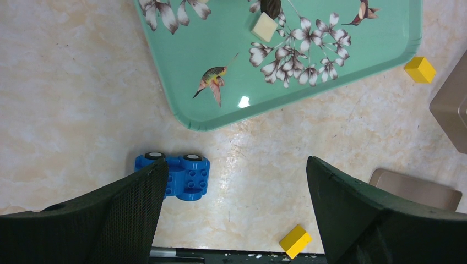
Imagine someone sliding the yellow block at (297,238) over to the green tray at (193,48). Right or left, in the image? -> left
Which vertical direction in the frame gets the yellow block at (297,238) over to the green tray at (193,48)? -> up
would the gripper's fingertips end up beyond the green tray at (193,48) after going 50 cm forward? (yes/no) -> Yes.
